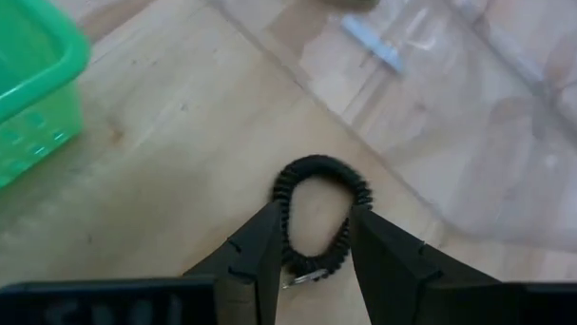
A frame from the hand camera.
Which of pixel 258,298 or pixel 220,231 is the shorter distance from the camera?
pixel 258,298
What's the 3D distance pixel 330,168 to the black spring keychain @ 313,217? [mm]
Straight line: 24 millimeters.
Roughly how far is pixel 201,196 from pixel 216,161 in the actual scene? [mm]
Roughly 16 millimeters.
Camera distance of the black spring keychain @ 313,217? [mm]
Maybe 139 millimeters.
distance from camera to pixel 330,168? [mm]
144 millimeters.
What's the length of the vector from pixel 162,154 to pixel 258,298? [mm]
My estimate is 85 millimeters.
What's the depth to pixel 216,161? [mm]
I'd say 133 millimeters.
